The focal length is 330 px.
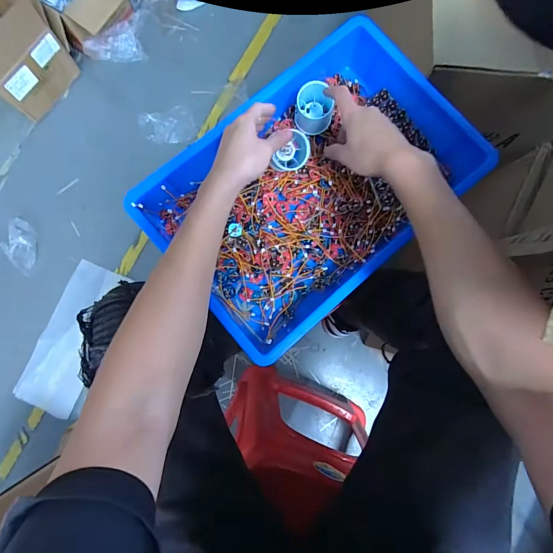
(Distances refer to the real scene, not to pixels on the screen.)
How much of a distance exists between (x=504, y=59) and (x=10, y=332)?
1.41 m

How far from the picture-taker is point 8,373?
3.317 ft

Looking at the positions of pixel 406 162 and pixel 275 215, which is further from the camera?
pixel 275 215

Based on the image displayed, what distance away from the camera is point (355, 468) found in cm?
39.7

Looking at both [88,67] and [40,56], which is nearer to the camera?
[40,56]

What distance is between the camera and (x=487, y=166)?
0.45m

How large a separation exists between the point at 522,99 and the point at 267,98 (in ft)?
1.72

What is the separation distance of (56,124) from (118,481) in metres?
1.14

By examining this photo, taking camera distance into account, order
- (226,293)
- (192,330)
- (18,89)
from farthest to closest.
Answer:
1. (18,89)
2. (226,293)
3. (192,330)

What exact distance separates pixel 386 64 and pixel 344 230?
24.9cm

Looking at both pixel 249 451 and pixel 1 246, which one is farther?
pixel 1 246

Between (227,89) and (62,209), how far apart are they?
609 millimetres

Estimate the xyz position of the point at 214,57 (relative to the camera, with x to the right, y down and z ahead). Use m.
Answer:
(-0.200, -0.705, 1.058)

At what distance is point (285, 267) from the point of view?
0.49 m

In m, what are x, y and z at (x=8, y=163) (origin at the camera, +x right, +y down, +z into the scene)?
(-0.797, -0.335, 0.976)

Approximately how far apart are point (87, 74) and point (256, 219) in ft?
3.11

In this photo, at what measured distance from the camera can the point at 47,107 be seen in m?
0.98

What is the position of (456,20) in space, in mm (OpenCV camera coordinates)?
(300, -427, 547)

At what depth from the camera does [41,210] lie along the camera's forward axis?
3.101ft

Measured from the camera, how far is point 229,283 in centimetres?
49.1

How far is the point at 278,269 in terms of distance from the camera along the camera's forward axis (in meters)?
0.49

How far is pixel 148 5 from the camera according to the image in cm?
101.5

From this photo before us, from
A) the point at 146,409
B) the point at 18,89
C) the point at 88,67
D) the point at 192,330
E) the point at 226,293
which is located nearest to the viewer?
the point at 146,409
